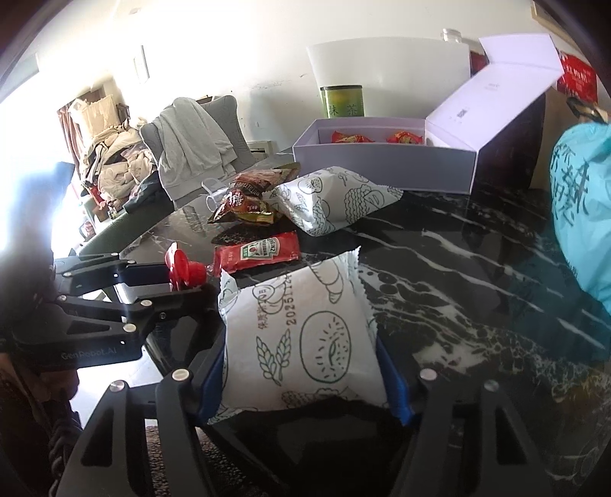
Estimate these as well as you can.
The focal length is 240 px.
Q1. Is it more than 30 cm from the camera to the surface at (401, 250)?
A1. no

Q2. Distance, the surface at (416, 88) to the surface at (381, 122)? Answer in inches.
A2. Approximately 4.6 in.

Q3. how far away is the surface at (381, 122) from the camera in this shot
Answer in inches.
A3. Around 14.5 in.

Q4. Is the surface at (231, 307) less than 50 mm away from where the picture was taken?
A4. no

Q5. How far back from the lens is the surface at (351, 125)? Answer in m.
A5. 0.385 m from the camera.

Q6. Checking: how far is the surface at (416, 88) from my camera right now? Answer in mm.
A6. Depth: 329 mm.

